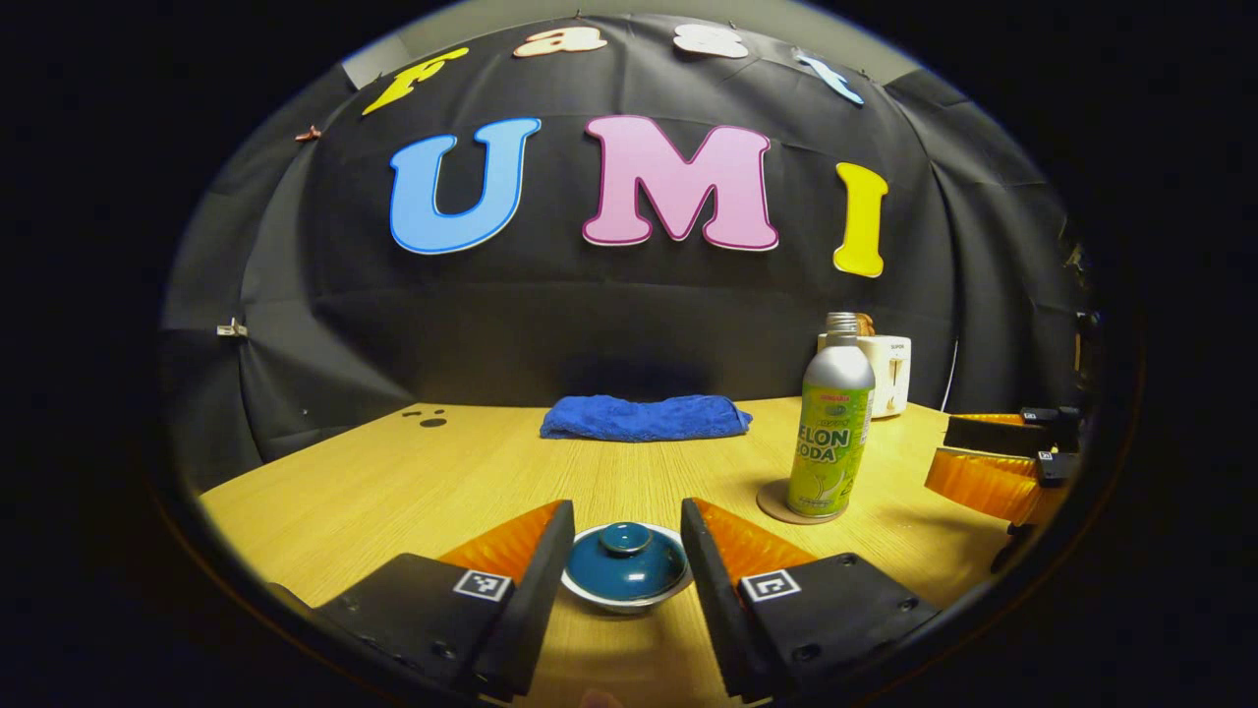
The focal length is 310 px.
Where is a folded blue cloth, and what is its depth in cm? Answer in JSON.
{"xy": [643, 419], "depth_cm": 47.9}
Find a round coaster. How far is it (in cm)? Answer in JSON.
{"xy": [771, 503], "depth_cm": 23.6}
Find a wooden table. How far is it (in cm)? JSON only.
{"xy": [394, 491], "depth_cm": 24.5}
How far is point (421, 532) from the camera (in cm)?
18.7
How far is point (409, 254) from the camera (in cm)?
47.6
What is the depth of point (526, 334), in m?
0.546
